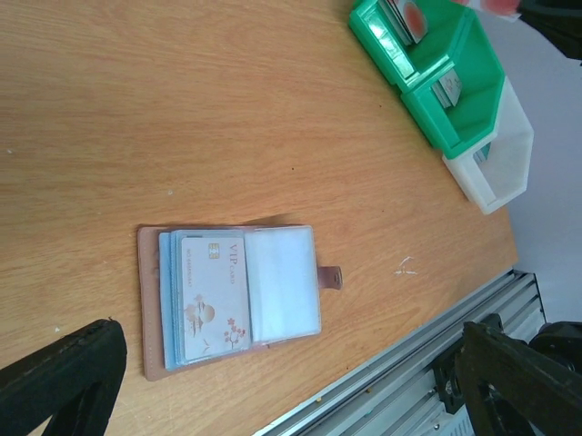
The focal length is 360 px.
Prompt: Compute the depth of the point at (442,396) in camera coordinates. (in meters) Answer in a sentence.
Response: The camera sees the point at (442,396) at a depth of 0.432 meters.

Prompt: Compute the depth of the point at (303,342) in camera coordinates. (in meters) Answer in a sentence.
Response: The camera sees the point at (303,342) at a depth of 0.327 meters.

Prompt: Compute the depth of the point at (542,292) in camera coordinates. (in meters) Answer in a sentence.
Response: The camera sees the point at (542,292) at a depth of 0.702 meters.

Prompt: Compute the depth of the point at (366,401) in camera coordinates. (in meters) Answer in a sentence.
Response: The camera sees the point at (366,401) at a depth of 0.366 meters.

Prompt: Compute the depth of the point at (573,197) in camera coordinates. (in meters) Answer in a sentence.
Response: The camera sees the point at (573,197) at a depth of 0.633 meters.

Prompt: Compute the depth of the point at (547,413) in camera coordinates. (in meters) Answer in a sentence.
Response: The camera sees the point at (547,413) at a depth of 0.062 meters.

